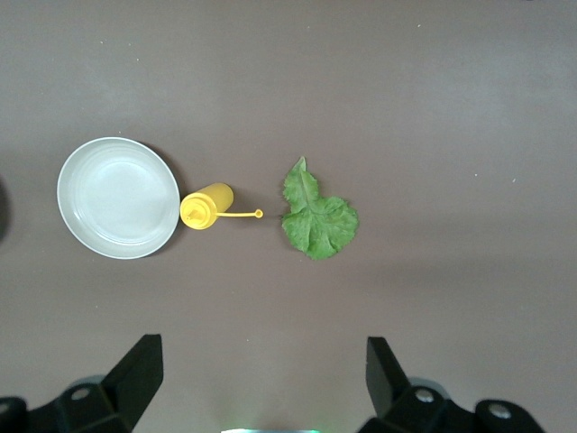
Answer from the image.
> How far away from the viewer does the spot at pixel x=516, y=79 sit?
approx. 538mm
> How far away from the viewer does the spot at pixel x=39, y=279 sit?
approx. 614mm
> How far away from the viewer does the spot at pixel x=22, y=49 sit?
approx. 534mm
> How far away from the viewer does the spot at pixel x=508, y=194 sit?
approx. 576mm
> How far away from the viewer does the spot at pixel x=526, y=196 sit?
approx. 577mm
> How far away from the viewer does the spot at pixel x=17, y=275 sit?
approx. 613mm
